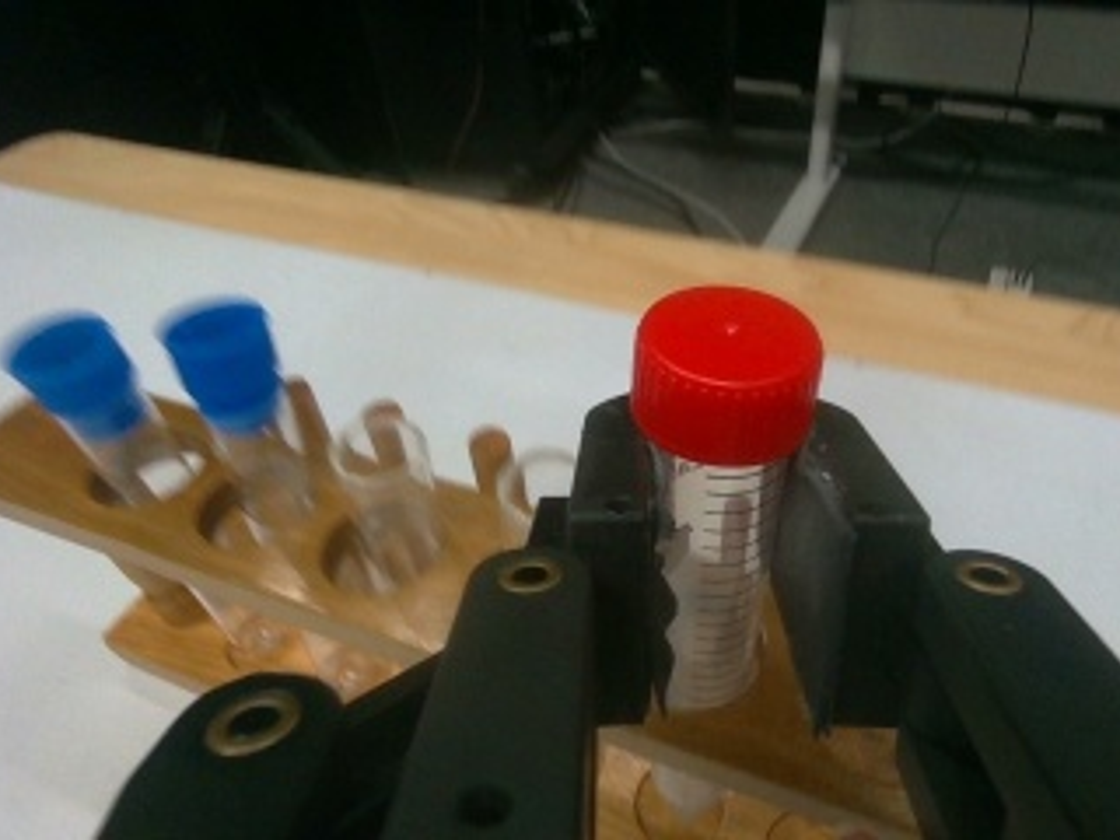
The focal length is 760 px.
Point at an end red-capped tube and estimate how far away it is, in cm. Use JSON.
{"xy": [729, 355], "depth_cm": 7.1}
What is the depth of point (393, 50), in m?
1.373
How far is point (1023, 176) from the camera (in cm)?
165.9
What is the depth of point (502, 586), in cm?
6.9
